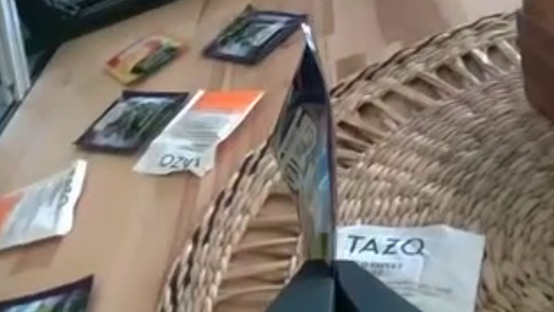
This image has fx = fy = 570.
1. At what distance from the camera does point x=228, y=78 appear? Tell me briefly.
Maybe 42.9 centimeters.
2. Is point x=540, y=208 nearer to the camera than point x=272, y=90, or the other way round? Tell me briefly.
Point x=540, y=208 is nearer the lens.
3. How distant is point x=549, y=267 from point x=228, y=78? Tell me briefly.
Roughly 27.8 centimeters in a straight line.
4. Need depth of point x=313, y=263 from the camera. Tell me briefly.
10.3 centimeters.
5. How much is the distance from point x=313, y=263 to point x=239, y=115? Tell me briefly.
Just about 27.9 centimeters.
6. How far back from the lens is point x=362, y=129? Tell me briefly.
Maybe 31.4 centimeters.
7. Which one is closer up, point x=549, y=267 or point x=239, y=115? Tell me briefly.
Point x=549, y=267, by the look of it.
